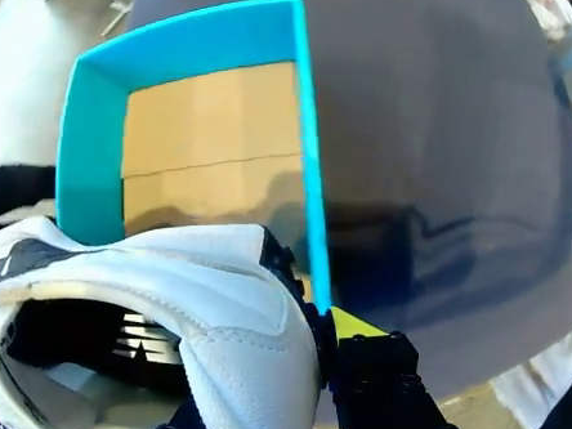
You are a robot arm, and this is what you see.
What's farther from the viewpoint: pixel column 394, row 89 or the shoebox at pixel column 88, row 161?
Pixel column 394, row 89 is further away.
Please report the distance between the lens and pixel column 352, row 89. Use m.
Roughly 0.357 m from the viewpoint.
Depth-wise, which is further back, pixel column 339, row 116 or pixel column 322, row 222?
It's pixel column 339, row 116.
Would you say pixel column 356, row 183 sits under 0.17 m away from the camera? (Y/N)
N
From the viewpoint of this shot, is pixel column 424, row 17 under 0.2 m away? (Y/N)
N
